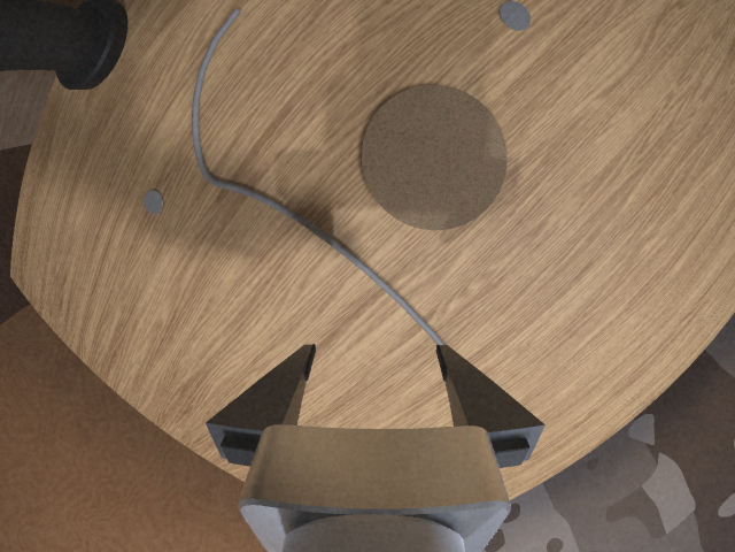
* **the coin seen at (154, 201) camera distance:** 23cm
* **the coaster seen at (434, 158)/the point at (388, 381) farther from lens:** the point at (388, 381)
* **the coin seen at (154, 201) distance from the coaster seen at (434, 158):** 23cm
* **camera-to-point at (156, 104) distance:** 20cm
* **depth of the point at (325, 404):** 31cm
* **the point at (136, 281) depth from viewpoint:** 26cm
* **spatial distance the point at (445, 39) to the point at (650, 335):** 36cm
